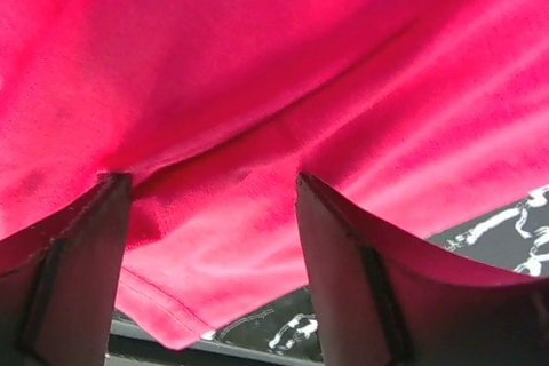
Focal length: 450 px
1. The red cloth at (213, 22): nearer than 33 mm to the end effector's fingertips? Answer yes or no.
No.
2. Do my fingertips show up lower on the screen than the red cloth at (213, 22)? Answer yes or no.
Yes.
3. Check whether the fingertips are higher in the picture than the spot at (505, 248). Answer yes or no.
Yes.
